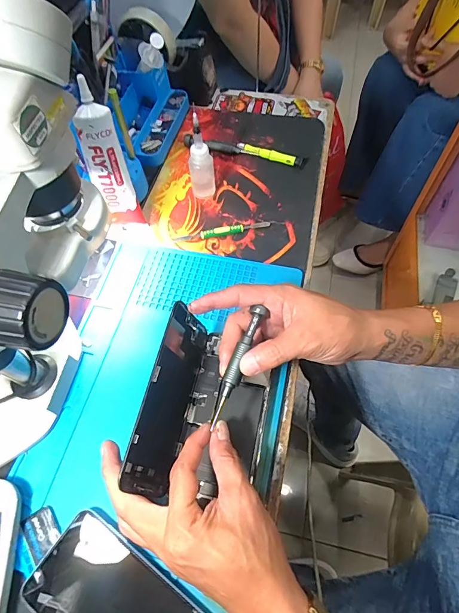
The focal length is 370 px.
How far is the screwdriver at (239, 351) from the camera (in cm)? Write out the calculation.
Opposite edges: (265, 307), (211, 429)
True size across the line of sight ~ 11.3 cm
Size in the image = sqrt((265 - 211)**2 + (429 - 307)**2) = 133 px
Distance = focal length * true size / size in the image = 370 * 11.3 / 133 = 31.4 cm
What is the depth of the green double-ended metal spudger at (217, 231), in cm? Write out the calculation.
Opposite edges: (172, 240), (272, 223)
True size across the line of sight ~ 12.7 cm
Size in the image = sqrt((272 - 172)**2 + (240 - 223)**2) = 101 px
Distance = focal length * true size / size in the image = 370 * 12.7 / 101 = 46.5 cm
